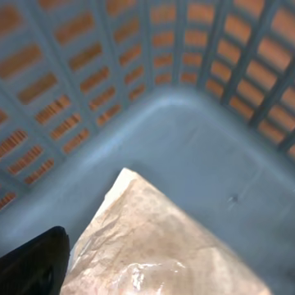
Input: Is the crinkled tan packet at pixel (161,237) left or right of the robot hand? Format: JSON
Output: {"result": "left"}
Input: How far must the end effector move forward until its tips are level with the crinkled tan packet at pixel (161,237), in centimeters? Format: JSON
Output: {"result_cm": 9.2}
